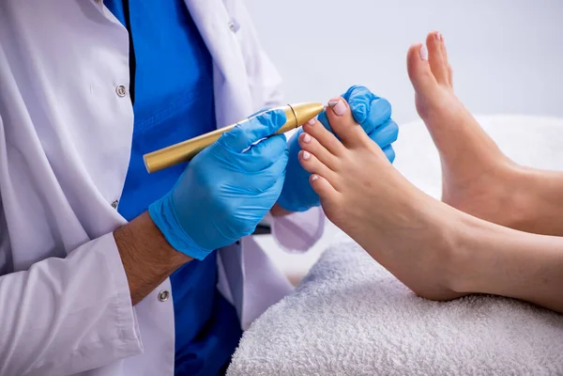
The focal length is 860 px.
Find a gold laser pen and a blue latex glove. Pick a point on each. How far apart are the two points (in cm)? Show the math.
Gold laser pen: pixel (212, 136), depth: about 70.2 cm
Blue latex glove: pixel (225, 189), depth: about 68.8 cm
Offset across the image: about 4.5 cm
Depth offset = 70.2 - 68.8 = 1.4 cm
Distance = sqrt(offset across the image^2 + depth offset^2) = sqrt(4.5^2 + 1.4^2) = 4.7 cm
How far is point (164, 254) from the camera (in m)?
0.706
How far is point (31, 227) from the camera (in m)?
0.707
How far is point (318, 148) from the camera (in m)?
0.788
